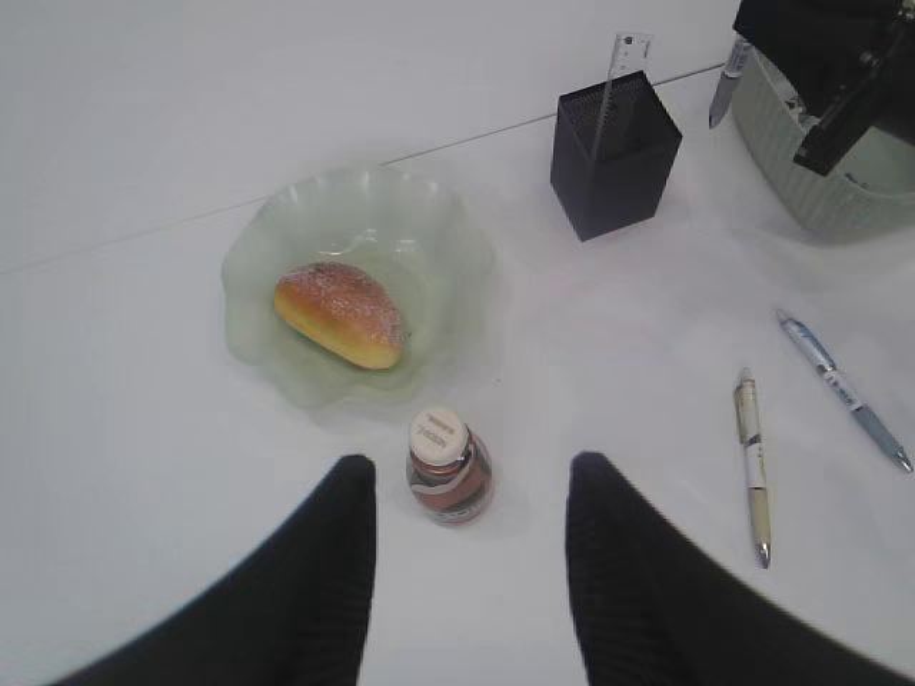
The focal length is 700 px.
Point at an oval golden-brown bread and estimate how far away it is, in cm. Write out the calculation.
Position in the image: (329, 300)
Edges: (286, 275), (403, 344)
Size in pixels = sqrt((403 - 286)^2 + (344 - 275)^2) = 136 px
Physical size ≈ 10.8 cm
Distance from the camera = focal length * physical size / size in pixels = 700 * 10.8 / 136 = 55.6 cm
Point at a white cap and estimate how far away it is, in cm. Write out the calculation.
Position in the image: (439, 435)
Edges: (439, 408), (439, 466)
Size in pixels = 466 - 408 = 58 px
Physical size ≈ 3.2 cm
Distance from the camera = focal length * physical size / size in pixels = 700 * 3.2 / 58 = 38.6 cm
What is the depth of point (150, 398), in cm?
58.4
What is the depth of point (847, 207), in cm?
54.2
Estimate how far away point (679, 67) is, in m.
0.694
